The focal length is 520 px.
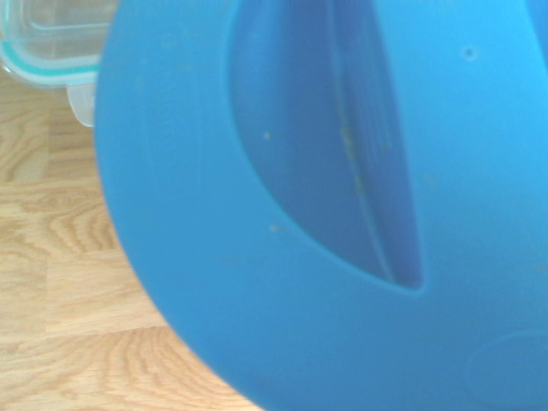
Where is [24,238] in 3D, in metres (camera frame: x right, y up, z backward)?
(-0.158, -0.024, -0.330)

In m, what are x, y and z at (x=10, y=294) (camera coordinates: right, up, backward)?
(-0.161, -0.058, -0.320)

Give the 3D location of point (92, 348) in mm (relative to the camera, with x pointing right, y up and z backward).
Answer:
(-109, -89, -314)

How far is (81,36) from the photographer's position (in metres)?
0.312

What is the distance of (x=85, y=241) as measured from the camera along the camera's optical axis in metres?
0.331

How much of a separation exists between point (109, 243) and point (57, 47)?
0.121 m

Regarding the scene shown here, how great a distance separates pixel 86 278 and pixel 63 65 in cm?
12.8

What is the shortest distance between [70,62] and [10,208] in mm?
106

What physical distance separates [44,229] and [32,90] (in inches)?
3.90

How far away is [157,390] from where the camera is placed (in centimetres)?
30.9

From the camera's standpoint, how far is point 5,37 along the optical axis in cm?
28.8

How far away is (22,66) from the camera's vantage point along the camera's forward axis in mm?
288

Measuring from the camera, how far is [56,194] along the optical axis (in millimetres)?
339

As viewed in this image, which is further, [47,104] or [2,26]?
[47,104]

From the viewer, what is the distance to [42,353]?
31.1cm

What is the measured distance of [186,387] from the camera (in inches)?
12.21

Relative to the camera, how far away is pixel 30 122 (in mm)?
351

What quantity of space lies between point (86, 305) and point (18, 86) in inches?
6.25

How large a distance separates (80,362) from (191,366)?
0.066 metres
